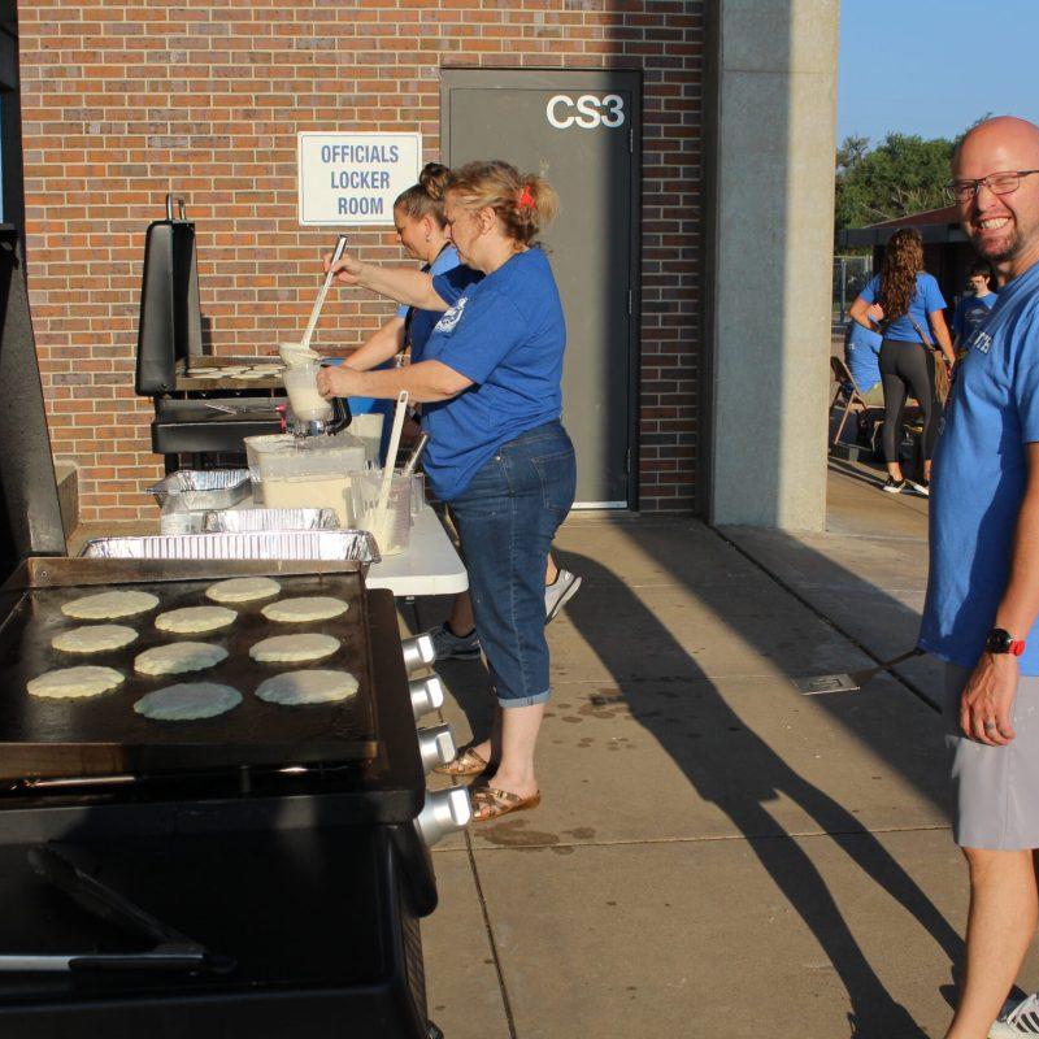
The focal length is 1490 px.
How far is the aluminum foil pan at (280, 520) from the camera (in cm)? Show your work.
Edge pixels: (204, 522), (337, 517)
Actual span ≈ 34.4 cm
Span in pixels = √((337 − 204)² + (522 − 517)²) = 133 px
Distance = focal length × actual span ÷ span in pixels = 1490 × 34.4 ÷ 133 = 385.4 cm
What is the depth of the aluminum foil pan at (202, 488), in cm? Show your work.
Edge pixels: (153, 493), (252, 486)
Actual span ≈ 29.2 cm
Span in pixels = √((252 − 153)² + (493 − 486)²) = 99 px
Distance = focal length × actual span ÷ span in pixels = 1490 × 29.2 ÷ 99 = 439.5 cm
